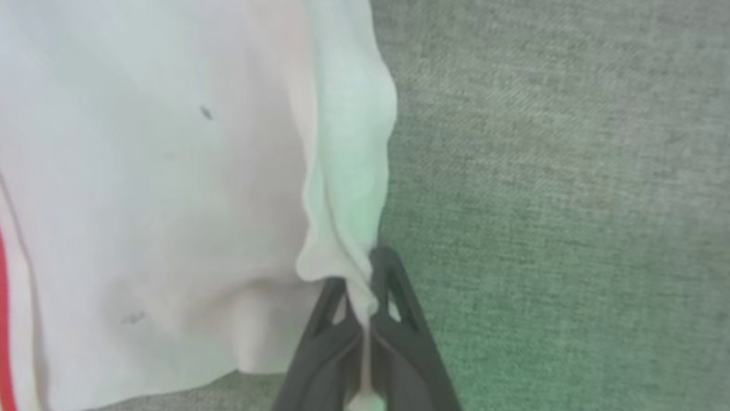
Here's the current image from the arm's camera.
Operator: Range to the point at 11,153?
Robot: Somewhere near 8.8 centimeters.
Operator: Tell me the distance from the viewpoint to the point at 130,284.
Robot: About 9.2 centimeters from the camera.
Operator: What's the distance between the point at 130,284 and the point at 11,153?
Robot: Roughly 3.5 centimeters in a straight line.
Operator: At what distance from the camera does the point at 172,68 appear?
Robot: Close to 8.7 centimeters.
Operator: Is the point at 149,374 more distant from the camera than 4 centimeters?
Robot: yes
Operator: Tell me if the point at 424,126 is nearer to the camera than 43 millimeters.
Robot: no
